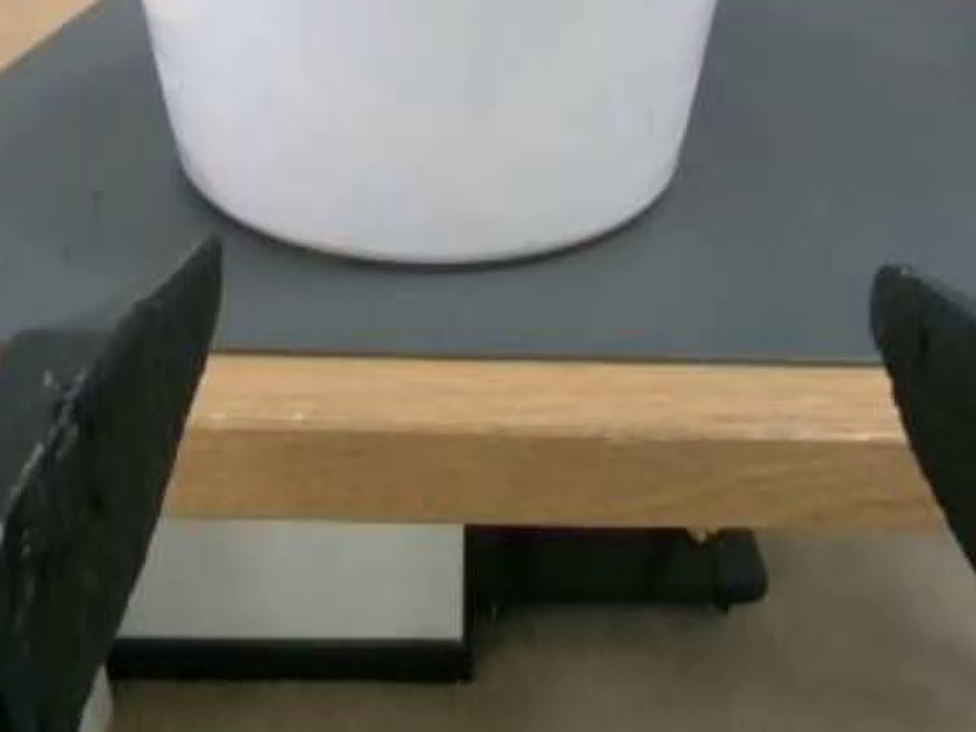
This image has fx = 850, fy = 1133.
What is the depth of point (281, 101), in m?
0.245
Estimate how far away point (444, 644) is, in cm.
113.0
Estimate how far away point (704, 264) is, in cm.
28.3
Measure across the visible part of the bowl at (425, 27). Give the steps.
Real size ≈ 18.2 cm
Edge pixels: (144, 17), (708, 39)
Size in pixels = sqrt((708 - 144)^2 + (39 - 17)^2) = 564 px
